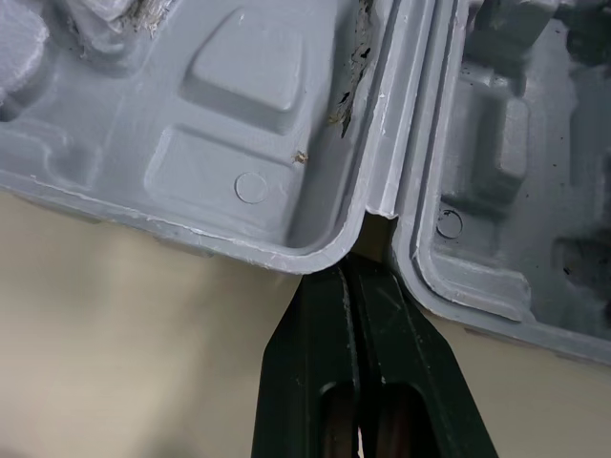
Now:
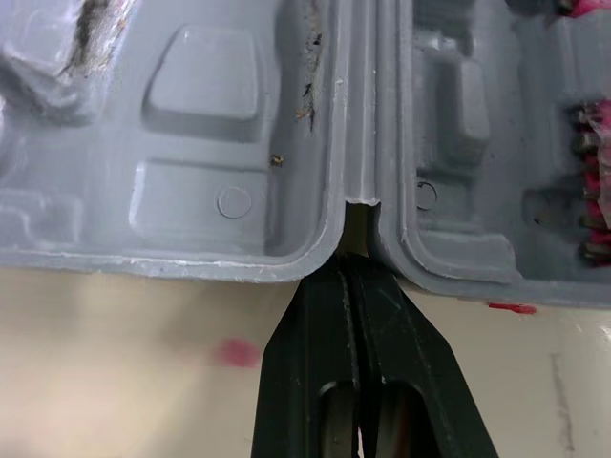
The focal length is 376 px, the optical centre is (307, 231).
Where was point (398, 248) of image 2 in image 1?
moved
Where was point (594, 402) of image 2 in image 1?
out of view
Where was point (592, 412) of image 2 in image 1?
out of view
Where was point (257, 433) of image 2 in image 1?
on the gripper
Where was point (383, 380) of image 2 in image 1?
on the gripper
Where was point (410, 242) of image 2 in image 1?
moved
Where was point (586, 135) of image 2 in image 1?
out of view
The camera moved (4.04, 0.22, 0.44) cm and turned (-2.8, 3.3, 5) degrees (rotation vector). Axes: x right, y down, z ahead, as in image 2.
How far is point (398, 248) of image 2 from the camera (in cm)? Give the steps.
Match in image 1: it moved, so can't triangulate
Depth by eye ≈ 7.5 cm
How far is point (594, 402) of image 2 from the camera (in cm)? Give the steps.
Match in image 1: out of view, so can't triangulate
Depth by eye ≈ 10.8 cm
